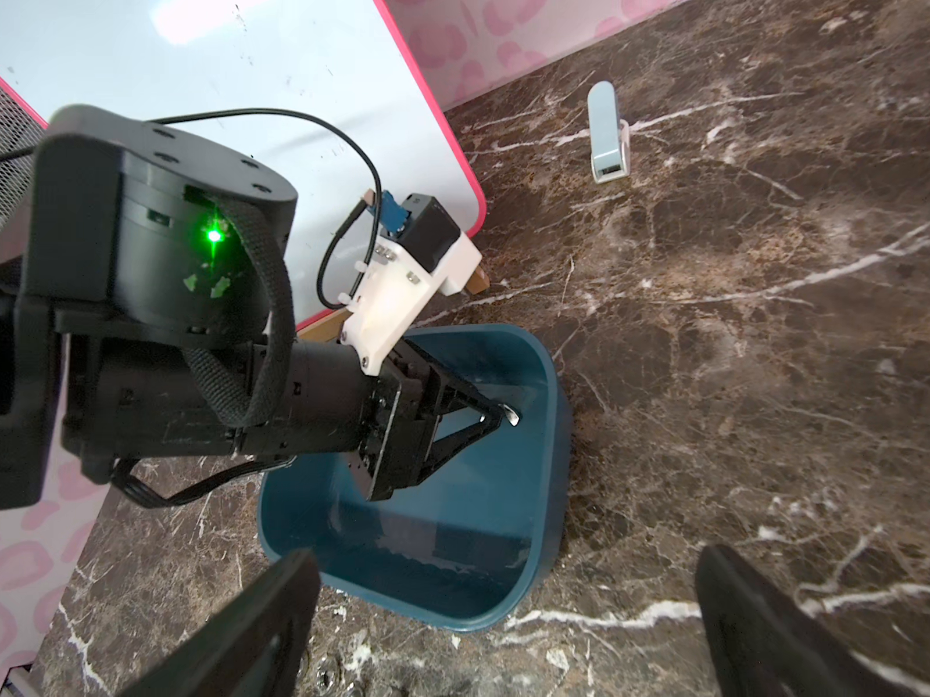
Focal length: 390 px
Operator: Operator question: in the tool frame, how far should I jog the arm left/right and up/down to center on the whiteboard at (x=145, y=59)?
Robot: left 24.9 centimetres / up 13.6 centimetres
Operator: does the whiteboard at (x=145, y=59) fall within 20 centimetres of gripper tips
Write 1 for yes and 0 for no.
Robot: 0
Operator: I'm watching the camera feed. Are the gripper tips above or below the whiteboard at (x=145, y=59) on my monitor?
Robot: below
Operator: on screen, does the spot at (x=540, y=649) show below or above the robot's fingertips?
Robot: below
